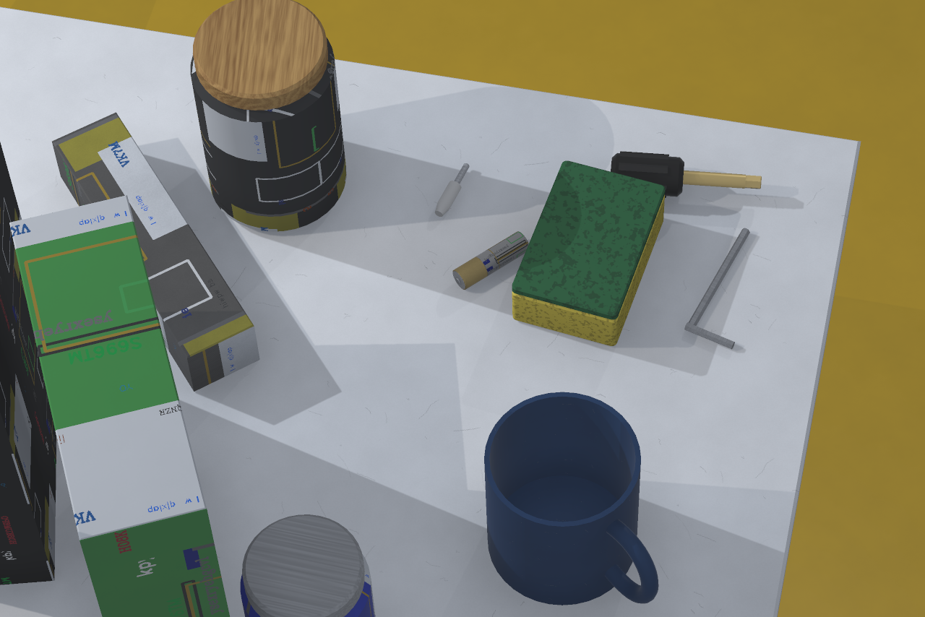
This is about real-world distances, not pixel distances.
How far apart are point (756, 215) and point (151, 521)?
22.15 inches

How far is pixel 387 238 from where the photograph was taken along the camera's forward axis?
5.543 ft

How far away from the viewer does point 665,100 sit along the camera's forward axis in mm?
2648

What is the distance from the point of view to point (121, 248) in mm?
1358

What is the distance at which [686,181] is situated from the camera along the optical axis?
169.0 centimetres

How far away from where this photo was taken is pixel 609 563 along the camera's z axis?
59.73 inches

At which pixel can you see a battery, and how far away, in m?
(491, 260), 1.662 m

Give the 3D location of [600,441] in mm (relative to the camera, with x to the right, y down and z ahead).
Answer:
(80, 77, 1538)

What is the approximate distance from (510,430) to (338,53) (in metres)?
1.229

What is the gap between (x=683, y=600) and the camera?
60.61 inches

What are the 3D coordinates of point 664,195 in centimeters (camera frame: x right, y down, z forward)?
(12.6, -7.0, 166.8)

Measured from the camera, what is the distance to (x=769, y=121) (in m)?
2.630

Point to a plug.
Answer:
(450,193)

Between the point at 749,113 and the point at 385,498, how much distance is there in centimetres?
114.4

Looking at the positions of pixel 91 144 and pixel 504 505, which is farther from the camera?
pixel 91 144

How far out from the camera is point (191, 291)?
1624mm

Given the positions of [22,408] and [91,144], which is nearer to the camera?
[22,408]

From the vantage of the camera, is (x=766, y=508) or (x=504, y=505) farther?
(x=766, y=508)

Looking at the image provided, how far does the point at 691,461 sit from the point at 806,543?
798mm
